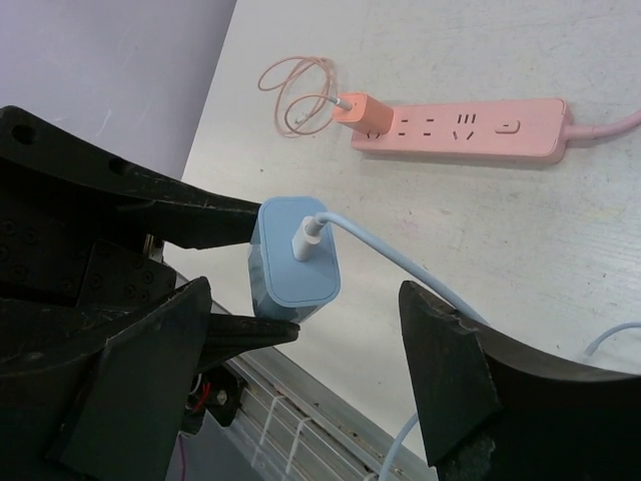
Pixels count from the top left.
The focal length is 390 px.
First claim: the blue plug is not nearer the camera than the pink power strip. Second claim: the pink power strip is not nearer the camera than the blue plug. Which is accurate, the second claim or the first claim?
Answer: The second claim.
Which side of the gripper, from the camera's view, would a correct description put the pink power strip on, right or left?
Answer: Right.
If the blue plug were moved slightly leftward in the frame, would it get farther from the pink power strip in the image?
Answer: Yes.
Dragging both straight at the camera, does the pink power strip reach it after the blue plug?
Answer: Yes.
